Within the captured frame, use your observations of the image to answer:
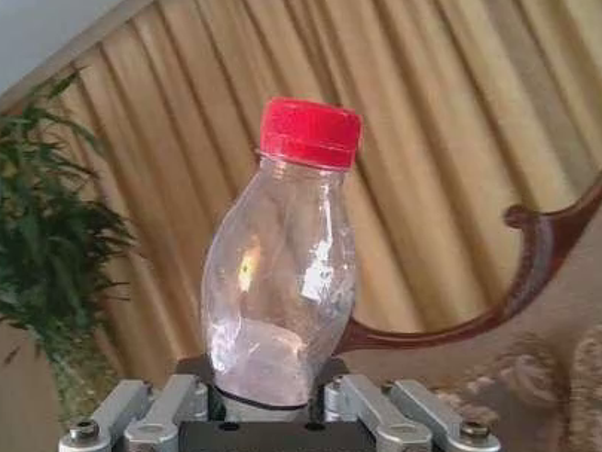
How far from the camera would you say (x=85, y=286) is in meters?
2.037

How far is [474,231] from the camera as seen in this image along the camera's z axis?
7.194 ft

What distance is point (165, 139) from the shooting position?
2590mm

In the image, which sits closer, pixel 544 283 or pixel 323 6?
pixel 544 283

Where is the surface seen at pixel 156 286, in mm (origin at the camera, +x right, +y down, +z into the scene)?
(-681, 285, 2688)

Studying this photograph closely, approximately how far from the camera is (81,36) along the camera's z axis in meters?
2.507

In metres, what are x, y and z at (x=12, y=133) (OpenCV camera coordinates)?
(-1.155, -0.375, 2.218)

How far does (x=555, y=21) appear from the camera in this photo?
204.4 centimetres

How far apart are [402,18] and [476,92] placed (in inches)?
15.26

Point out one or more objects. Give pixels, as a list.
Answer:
- bottle (280, 271)

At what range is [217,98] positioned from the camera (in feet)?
8.161

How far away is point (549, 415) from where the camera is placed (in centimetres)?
140.0

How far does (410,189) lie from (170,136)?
1.082m

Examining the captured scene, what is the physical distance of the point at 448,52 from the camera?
2.143m

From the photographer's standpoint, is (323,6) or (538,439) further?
(323,6)

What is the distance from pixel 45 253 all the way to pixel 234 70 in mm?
1084

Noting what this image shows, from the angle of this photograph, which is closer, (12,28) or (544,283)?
(544,283)

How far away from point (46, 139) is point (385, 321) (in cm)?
161.9
